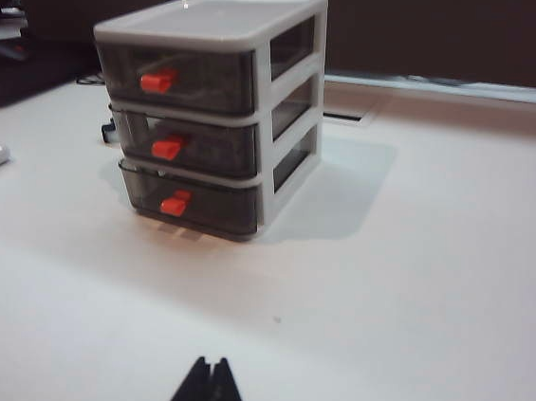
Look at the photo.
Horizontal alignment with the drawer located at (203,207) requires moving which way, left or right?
To center on the drawer located at (203,207), the arm must translate left.
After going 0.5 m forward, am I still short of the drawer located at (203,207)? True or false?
false
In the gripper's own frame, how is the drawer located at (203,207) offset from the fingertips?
Using the gripper's own axes, the move from the fingertips to the drawer located at (203,207) is 0.037 m left, 0.099 m down and 0.233 m forward.
